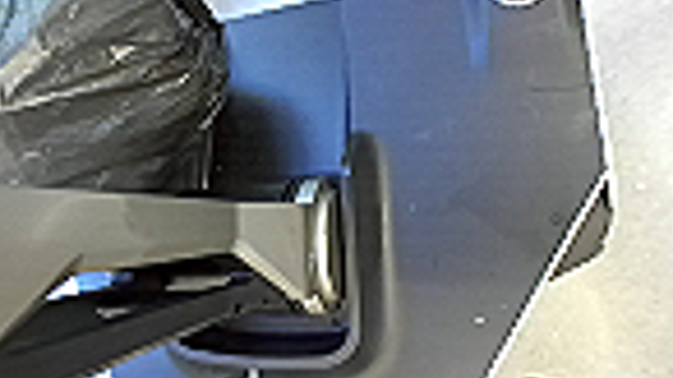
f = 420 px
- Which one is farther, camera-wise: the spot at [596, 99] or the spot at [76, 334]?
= spot at [596, 99]
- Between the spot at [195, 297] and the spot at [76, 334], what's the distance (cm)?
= 7.0
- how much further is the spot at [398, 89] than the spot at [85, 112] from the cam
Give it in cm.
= 12.5
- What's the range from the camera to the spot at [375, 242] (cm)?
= 40.2
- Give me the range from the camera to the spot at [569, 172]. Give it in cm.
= 37.3
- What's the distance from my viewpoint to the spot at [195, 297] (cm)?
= 23.0
